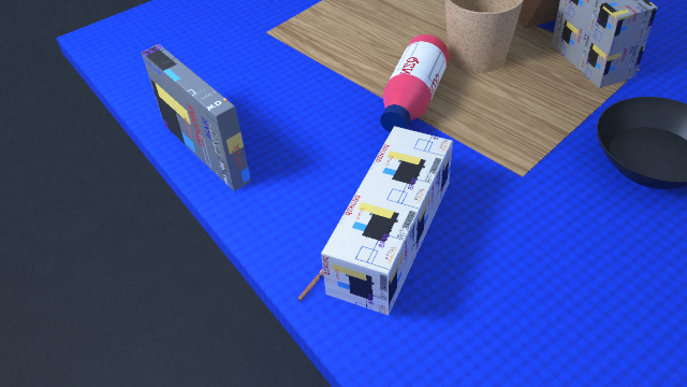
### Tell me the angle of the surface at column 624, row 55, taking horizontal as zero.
90 deg.

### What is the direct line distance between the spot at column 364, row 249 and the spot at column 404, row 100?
220 millimetres.

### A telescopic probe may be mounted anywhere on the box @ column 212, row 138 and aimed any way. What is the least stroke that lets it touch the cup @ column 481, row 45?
286 millimetres.

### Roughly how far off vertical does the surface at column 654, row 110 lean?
32 deg.

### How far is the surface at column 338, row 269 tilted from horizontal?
90 deg.

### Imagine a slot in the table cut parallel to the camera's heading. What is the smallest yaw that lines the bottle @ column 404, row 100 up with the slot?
24 deg.

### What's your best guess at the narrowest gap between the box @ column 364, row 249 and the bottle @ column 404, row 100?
40 millimetres.

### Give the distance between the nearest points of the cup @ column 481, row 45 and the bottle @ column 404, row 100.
15 millimetres.

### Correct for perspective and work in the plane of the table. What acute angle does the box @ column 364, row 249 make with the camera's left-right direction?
66 deg.

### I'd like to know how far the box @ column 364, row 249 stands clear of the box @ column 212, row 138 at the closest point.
133 millimetres.

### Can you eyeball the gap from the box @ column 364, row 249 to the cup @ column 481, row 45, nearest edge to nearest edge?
178 millimetres.

